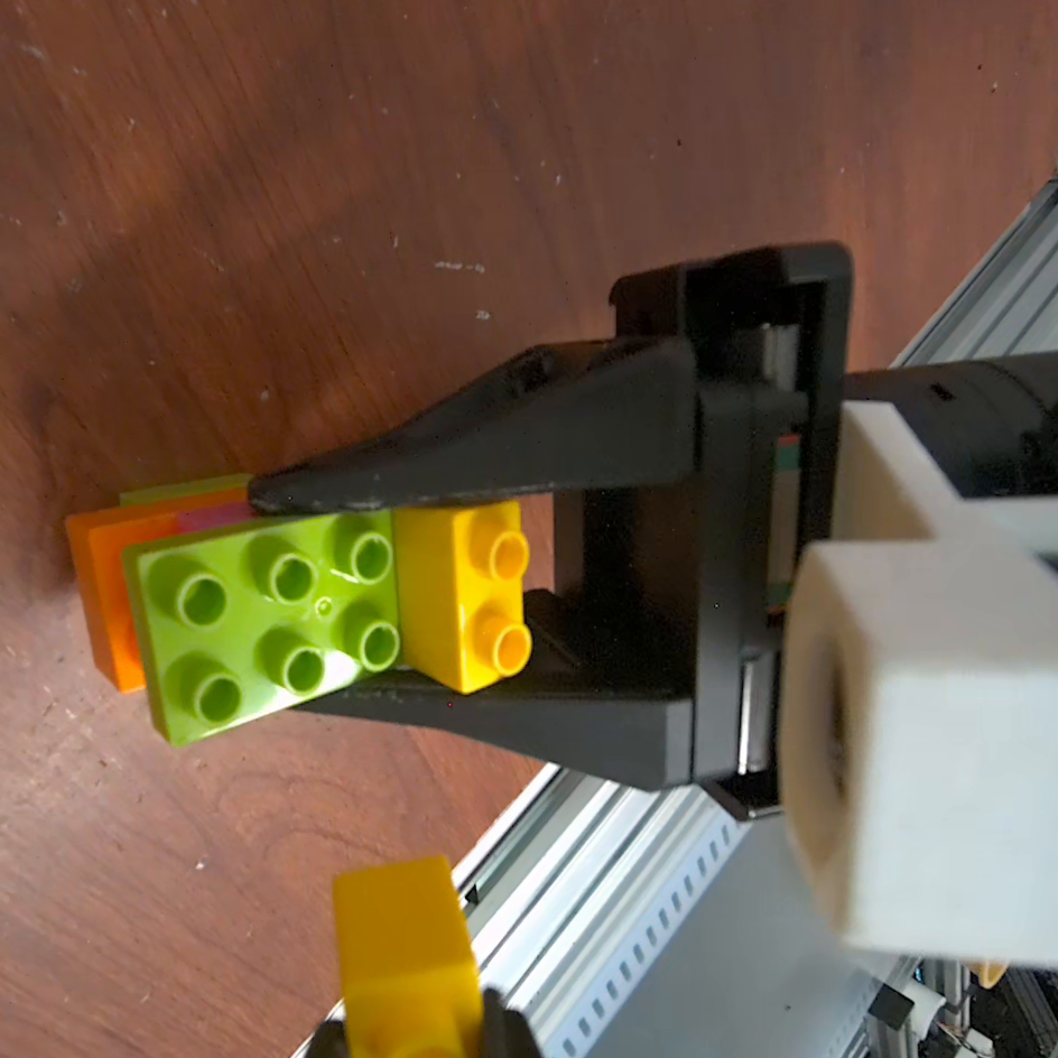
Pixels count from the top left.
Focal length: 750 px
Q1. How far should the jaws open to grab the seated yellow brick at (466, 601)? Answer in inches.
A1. 0.9 inches.

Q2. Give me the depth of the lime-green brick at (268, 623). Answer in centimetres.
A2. 13.9 centimetres.

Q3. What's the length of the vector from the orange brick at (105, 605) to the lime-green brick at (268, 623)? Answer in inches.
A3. 1.5 inches.

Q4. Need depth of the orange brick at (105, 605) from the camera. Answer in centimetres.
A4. 15.4 centimetres.

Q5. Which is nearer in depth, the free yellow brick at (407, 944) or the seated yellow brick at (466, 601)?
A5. The free yellow brick.

